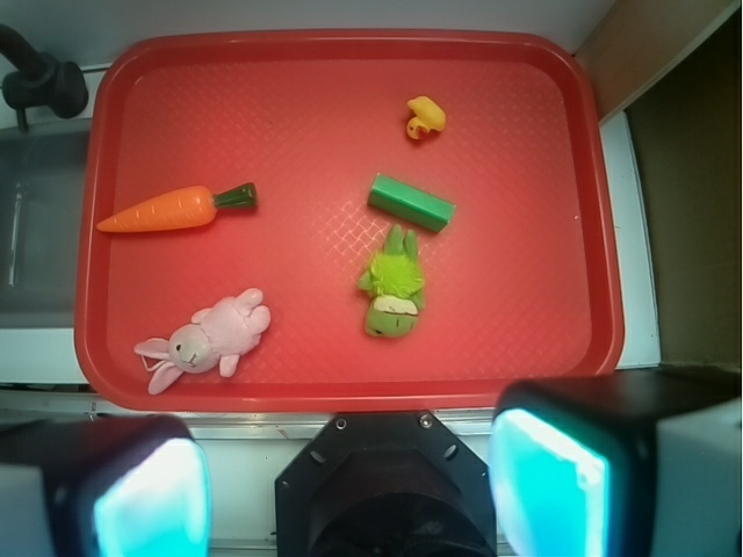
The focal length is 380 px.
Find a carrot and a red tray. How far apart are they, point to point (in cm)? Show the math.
Carrot: pixel (163, 210), depth ≈ 27.3 cm
Red tray: pixel (511, 337), depth ≈ 28.7 cm
Offset in the image plane ≈ 27.4 cm
Depth offset = 28.7 - 27.3 = 1.4 cm
Total distance = √(offset in the image plane² + depth offset²) = √(27.4² + 1.4²) = 27.4 cm
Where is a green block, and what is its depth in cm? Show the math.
Pixel: (411, 202)
Edges: (372, 188), (449, 220)
Span in pixels = √((449 - 372)² + (220 - 188)²) = 83 px
Physical span ≈ 6.1 cm
Depth = focal length · physical span / span in pixels = 380 · 6.1 / 83 = 27.9 cm
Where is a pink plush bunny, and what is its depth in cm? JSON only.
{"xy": [203, 342], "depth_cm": 25.6}
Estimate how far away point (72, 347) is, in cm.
29.2
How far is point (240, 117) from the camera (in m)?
0.300
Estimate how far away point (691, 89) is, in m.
0.243
